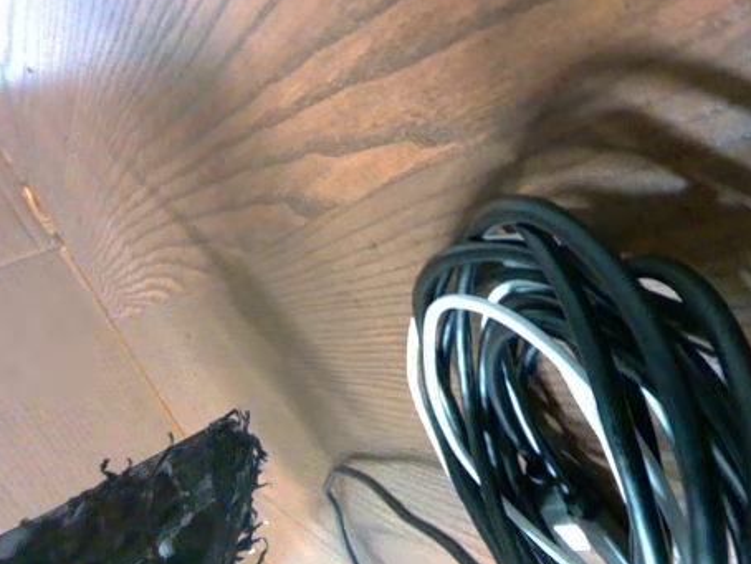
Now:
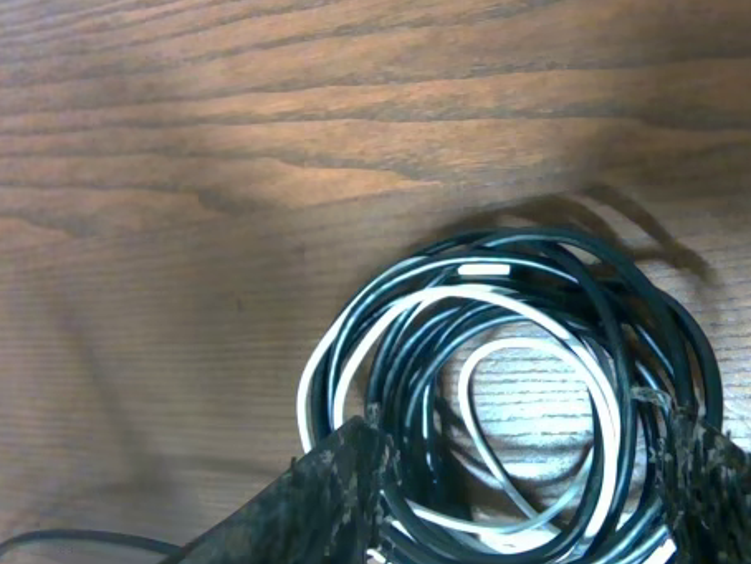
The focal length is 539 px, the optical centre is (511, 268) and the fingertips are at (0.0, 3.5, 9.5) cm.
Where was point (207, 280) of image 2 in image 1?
[328, 282]
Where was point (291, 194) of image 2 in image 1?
[343, 187]
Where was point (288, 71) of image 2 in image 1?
[281, 49]
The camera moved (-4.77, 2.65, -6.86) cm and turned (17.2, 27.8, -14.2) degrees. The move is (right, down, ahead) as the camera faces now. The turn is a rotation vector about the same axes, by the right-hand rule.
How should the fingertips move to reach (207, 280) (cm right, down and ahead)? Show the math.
Match in image 1: (328, 282)
Lens distortion: small
With the camera's turn undone = (328, 282) rotated by (-17.2, -27.8, 14.2) degrees = (-101, 380)
Parallax in x = -101 − 207 = -308 px
Pixels from centre = -101 − 511 = -612 px
Depth = (focal length × move right − pixels from centre × move ahead) ÷ parallax = (539 × (-4.77) − (-612) × (-6.86)) ÷ (-308) = (-2571.03 − 4198.32) ÷ (-308) = -6769.35 ÷ (-308) = 22.0 cm
Right of the camera = (x − centre x) × depth ÷ focal length = (207 − 511) × 22.0 ÷ 539 = -12.4 cm
Down from the camera = (y − centre y) × depth ÷ focal length = (280 − 268) × 22.0 ÷ 539 = 0.5 cm
Offset = (right, down, depth) − fingertips = (-12.4, 0.5, 22.0) − (0.0, 3.5, 9.5) = (-12.4, -3.0, 12.5) cm
If I closed now, would that point be between the fingertips? no
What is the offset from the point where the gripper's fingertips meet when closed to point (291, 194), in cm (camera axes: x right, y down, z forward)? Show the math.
Match in image 1: (343, 187)
Lens distortion: small
With the camera's turn undone = (343, 187) rotated by (-17.2, -27.8, 14.2) degrees = (-7, 261)
Parallax in x = -7 − 291 = -298 px
Pixels from centre = -7 − 511 = -518 px
Depth = (focal length × move right − pixels from centre × move ahead) ÷ parallax = (539 × (-4.77) − (-518) × (-6.86)) ÷ (-298) = (-2571.03 − 3553.48) ÷ (-298) = -6124.51 ÷ (-298) = 20.6 cm
Right of the camera = (x − centre x) × depth ÷ focal length = (291 − 511) × 20.6 ÷ 539 = -8.4 cm
Down from the camera = (y − centre y) × depth ÷ focal length = (194 − 268) × 20.6 ÷ 539 = -2.8 cm
Offset = (right, down, depth) − fingertips = (-8.4, -2.8, 20.6) − (0.0, 3.5, 9.5) = (-8.4, -6.3, 11.1) cm
If I closed now, would that point be between the fingertips? no
